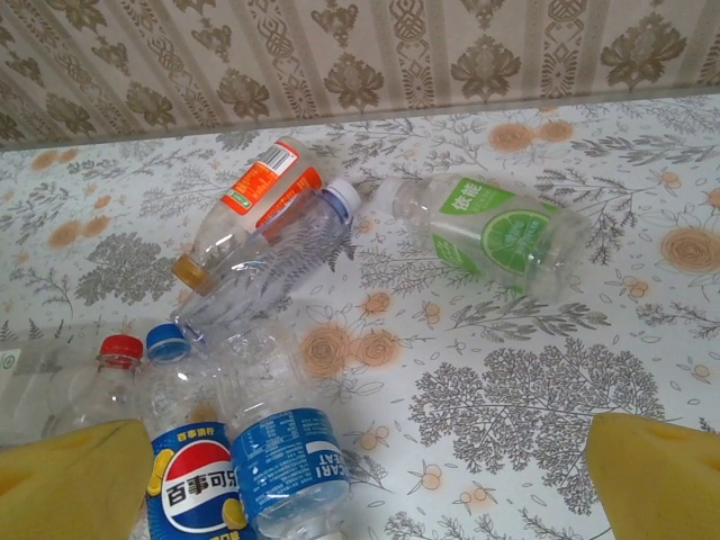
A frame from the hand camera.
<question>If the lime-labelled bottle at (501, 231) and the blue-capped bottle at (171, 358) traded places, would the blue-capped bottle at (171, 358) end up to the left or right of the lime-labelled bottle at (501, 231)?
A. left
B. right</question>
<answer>B</answer>
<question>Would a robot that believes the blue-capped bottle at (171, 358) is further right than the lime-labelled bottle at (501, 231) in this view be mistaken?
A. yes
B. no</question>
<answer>A</answer>
